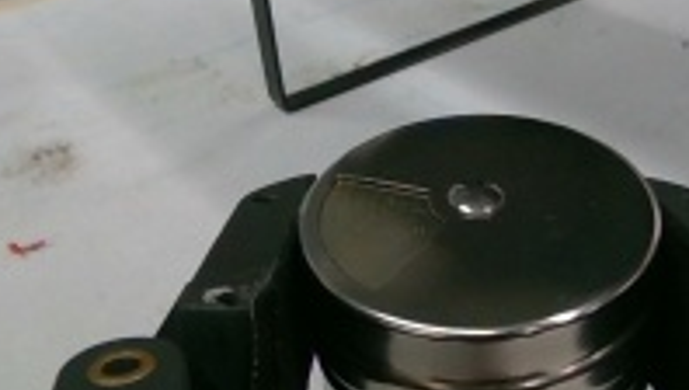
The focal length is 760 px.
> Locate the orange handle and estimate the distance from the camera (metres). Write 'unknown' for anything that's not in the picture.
unknown
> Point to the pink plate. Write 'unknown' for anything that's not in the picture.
unknown
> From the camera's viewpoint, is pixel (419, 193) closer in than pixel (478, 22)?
Yes
